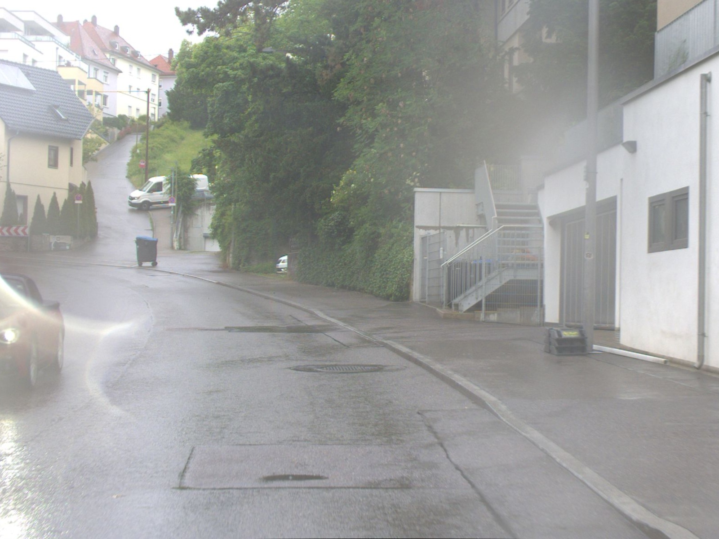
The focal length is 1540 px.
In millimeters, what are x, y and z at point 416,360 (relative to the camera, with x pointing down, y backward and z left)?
(1212, -20607, -760)

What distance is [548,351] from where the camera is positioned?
21144 millimetres

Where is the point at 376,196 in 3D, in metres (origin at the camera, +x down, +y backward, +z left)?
(-2.14, -45.05, -0.50)

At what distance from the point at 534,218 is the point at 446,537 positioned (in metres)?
28.5

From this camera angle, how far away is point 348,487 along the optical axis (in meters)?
10.0

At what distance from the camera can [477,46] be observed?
4053 cm

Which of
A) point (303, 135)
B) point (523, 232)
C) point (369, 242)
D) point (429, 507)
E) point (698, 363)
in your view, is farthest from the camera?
point (303, 135)

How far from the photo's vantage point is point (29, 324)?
16245 millimetres

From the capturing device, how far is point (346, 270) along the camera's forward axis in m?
48.6

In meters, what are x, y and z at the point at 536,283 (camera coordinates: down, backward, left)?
(0.32, -35.28, -4.07)

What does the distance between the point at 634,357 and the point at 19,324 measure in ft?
26.4

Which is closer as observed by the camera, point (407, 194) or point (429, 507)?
point (429, 507)

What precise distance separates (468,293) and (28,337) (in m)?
19.3

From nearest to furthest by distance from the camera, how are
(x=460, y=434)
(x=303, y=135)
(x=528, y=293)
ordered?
1. (x=460, y=434)
2. (x=528, y=293)
3. (x=303, y=135)

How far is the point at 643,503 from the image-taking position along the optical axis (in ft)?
29.7

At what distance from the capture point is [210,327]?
94.3 ft

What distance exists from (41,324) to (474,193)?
22894 mm

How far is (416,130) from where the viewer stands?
41.1m

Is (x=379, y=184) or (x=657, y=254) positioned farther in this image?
(x=379, y=184)

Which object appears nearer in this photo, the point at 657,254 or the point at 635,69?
the point at 657,254

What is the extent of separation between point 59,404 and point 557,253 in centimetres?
1861

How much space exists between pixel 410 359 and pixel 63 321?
18.5ft

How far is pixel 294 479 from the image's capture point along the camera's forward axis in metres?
10.1
